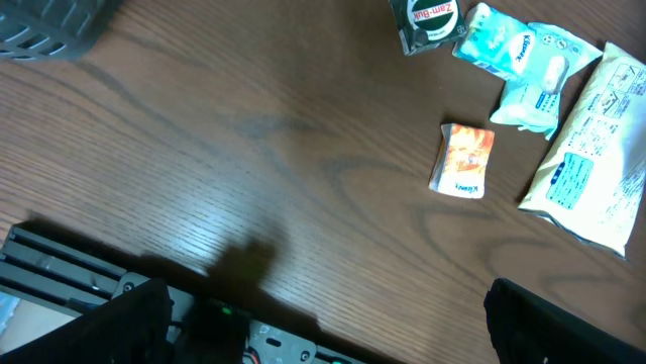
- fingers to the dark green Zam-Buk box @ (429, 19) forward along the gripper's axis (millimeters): 296
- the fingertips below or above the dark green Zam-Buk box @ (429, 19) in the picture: below
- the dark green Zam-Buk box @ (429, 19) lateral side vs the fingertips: right
